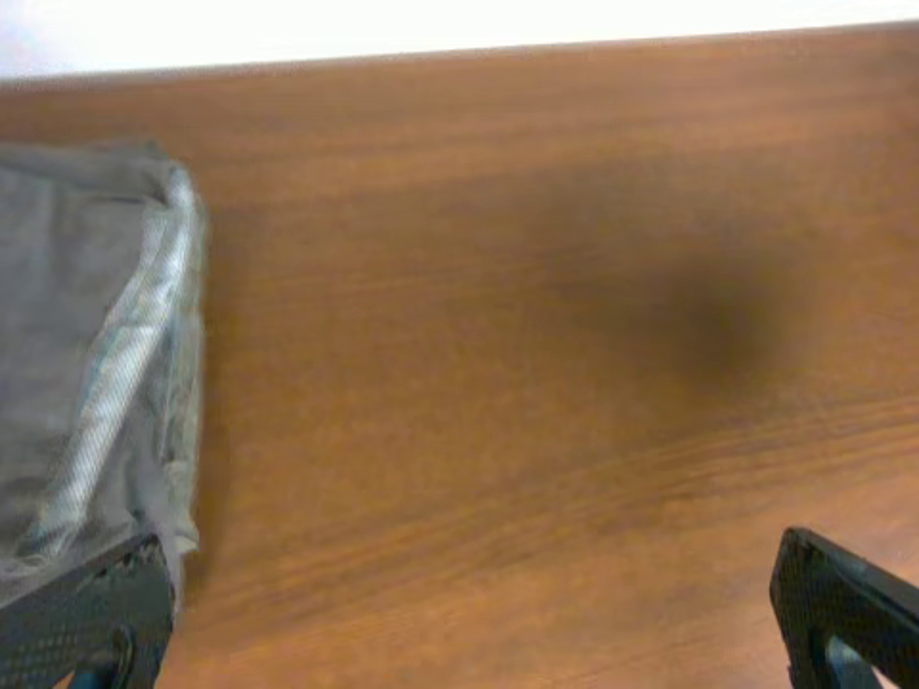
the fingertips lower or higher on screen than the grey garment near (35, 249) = lower
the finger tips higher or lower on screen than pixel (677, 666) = higher
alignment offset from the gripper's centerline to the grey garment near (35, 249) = left: 22.9 centimetres / down: 2.4 centimetres
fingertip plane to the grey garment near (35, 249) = 23.7 centimetres
